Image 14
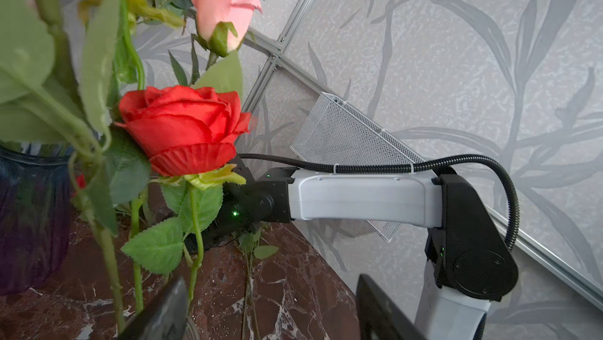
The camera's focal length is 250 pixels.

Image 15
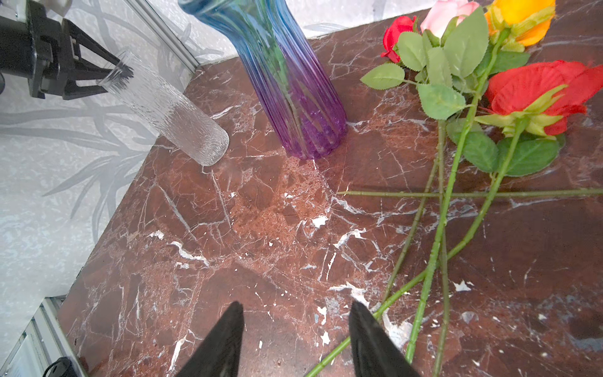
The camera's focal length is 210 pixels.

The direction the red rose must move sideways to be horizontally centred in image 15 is left.
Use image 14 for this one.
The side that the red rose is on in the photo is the left.
